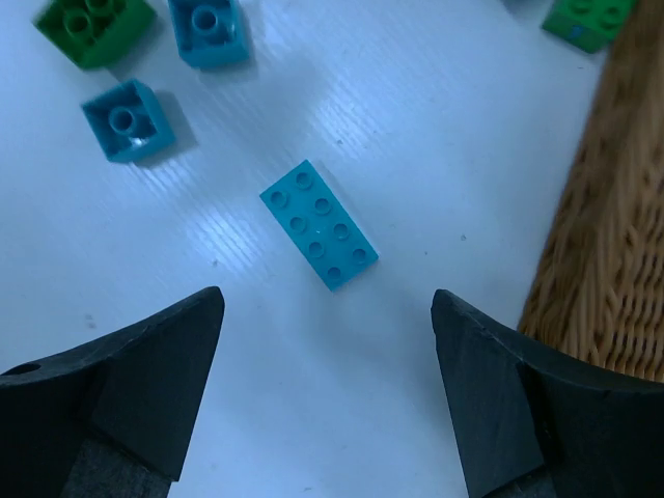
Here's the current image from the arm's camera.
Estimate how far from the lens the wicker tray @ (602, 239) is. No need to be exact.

0.17 m

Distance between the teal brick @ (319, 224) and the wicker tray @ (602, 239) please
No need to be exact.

0.13 m

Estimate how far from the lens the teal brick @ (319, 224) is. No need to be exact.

0.21 m

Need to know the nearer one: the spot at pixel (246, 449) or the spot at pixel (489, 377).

The spot at pixel (489, 377)

